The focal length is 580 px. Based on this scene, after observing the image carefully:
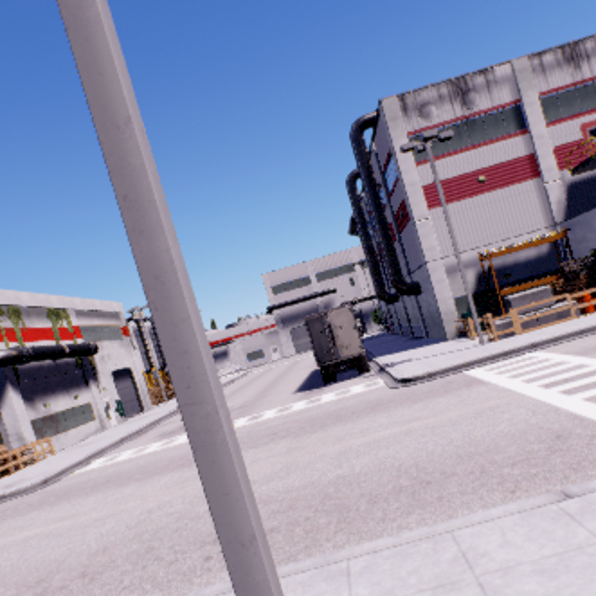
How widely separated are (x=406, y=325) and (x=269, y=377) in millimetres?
14238

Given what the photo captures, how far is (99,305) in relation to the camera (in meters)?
52.6

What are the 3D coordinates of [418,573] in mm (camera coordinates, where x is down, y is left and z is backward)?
(2978, -1301, -5883)

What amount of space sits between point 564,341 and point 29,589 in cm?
1921

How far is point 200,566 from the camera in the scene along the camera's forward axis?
29.0ft

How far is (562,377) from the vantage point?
15.3 metres

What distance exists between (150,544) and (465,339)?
2476 cm

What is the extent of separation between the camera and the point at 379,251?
193 feet

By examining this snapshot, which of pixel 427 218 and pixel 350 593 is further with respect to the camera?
pixel 427 218

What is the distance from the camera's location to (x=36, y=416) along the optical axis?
122 feet

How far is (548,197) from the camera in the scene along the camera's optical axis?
113ft

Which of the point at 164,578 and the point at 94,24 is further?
the point at 164,578

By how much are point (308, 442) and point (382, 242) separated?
84.0 feet

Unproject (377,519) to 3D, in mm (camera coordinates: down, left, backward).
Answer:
(3470, -1239, -8614)

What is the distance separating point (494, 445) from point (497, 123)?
29.0 meters

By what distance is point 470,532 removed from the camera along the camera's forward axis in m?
6.54

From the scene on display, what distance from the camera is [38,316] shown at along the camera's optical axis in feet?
137

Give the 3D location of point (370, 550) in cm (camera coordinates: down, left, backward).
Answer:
(314, -90, -682)

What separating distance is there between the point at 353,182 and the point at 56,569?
47.1 meters

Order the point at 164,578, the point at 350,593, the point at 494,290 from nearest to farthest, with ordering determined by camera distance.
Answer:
the point at 350,593
the point at 164,578
the point at 494,290

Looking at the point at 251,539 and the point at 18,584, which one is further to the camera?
the point at 18,584

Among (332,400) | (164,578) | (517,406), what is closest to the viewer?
(164,578)

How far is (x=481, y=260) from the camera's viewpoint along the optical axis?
34245 mm
